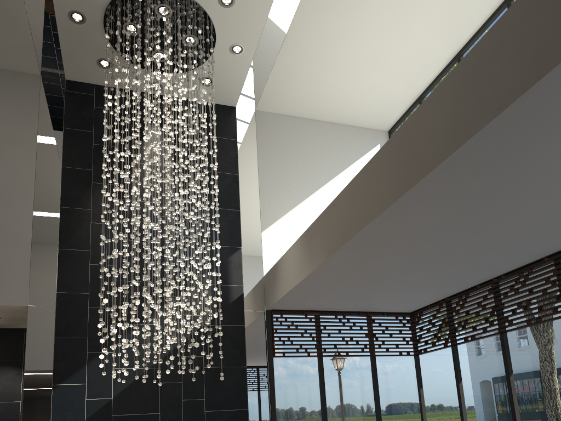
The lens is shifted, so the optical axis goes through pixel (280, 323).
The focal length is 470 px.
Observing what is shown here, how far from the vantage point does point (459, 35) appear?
597cm

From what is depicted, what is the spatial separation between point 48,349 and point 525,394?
214 inches

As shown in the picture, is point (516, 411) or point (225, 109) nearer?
point (516, 411)

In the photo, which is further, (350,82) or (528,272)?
(350,82)

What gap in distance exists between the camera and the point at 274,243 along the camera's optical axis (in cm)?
678

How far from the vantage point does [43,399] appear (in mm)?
5432

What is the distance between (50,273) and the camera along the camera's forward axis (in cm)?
575

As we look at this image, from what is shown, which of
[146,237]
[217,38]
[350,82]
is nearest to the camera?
[146,237]

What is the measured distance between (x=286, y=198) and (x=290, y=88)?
152cm

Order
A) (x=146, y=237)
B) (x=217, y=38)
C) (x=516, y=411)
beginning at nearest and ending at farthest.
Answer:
(x=146, y=237) → (x=516, y=411) → (x=217, y=38)

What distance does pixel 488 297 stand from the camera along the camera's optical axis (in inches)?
220

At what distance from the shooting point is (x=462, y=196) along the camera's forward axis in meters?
3.40

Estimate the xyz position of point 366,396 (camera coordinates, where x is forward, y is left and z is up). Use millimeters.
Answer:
(6722, -1228, -1024)

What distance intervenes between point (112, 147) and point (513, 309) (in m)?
5.43

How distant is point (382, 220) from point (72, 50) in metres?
4.75

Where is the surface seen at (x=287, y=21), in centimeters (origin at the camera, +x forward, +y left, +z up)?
(562, -8, 359)

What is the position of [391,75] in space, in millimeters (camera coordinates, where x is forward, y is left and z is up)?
(6610, -1552, 3470)

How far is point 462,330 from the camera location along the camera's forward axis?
19.8 feet

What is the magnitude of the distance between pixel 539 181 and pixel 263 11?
397 cm

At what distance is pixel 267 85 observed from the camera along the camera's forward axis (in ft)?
21.8

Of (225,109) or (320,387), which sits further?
(225,109)

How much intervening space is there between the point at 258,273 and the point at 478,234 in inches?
126

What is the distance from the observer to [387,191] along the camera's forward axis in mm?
3528
